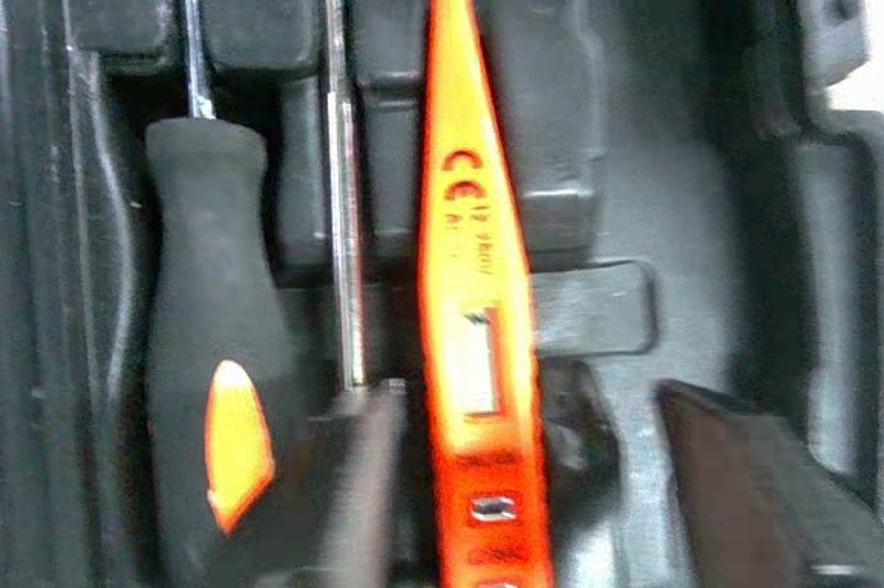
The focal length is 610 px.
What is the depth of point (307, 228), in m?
0.110
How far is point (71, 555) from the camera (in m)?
0.104
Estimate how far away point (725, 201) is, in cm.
14.1
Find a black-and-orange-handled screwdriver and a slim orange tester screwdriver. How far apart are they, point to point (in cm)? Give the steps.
Black-and-orange-handled screwdriver: at (216, 405), depth ~ 10.4 cm
Slim orange tester screwdriver: at (475, 329), depth ~ 10.8 cm
Gap in the image plane ~ 4.6 cm
Depth gap = 10.8 - 10.4 = 0.4 cm
Straight-line distance = sqrt(gap in the image plane**2 + depth gap**2) = sqrt(4.6**2 + 0.4**2) = 4.6 cm
